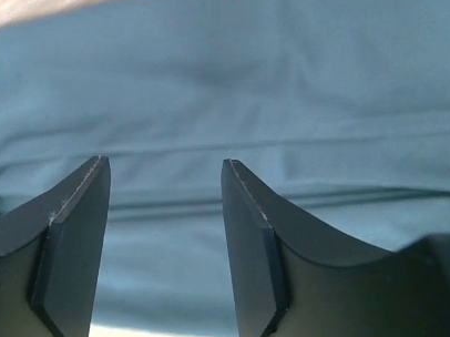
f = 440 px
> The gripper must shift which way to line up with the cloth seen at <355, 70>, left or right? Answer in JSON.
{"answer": "right"}
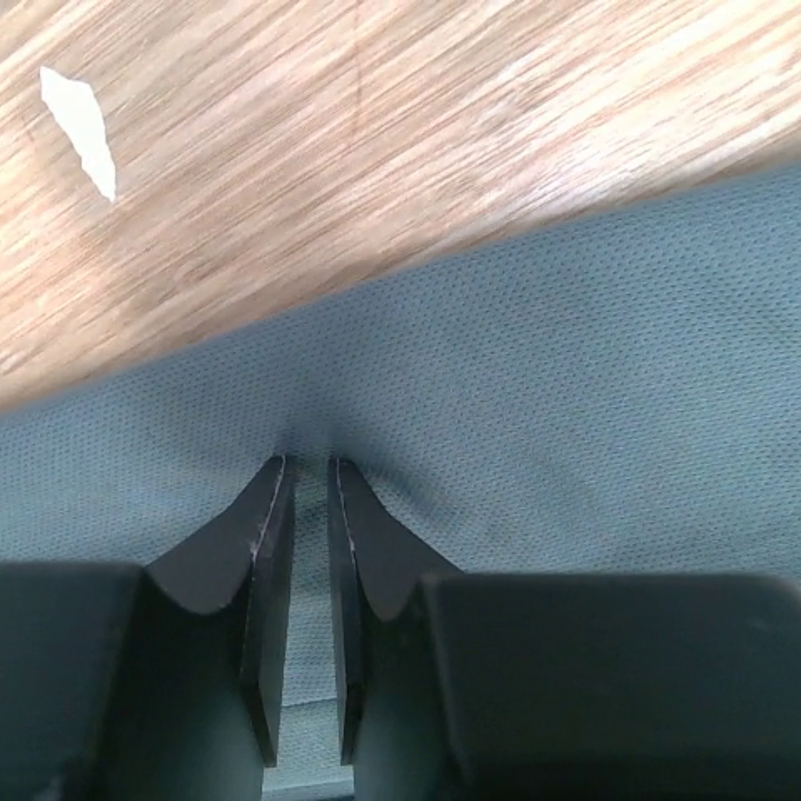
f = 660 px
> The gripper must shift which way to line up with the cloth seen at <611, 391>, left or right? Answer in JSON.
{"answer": "right"}
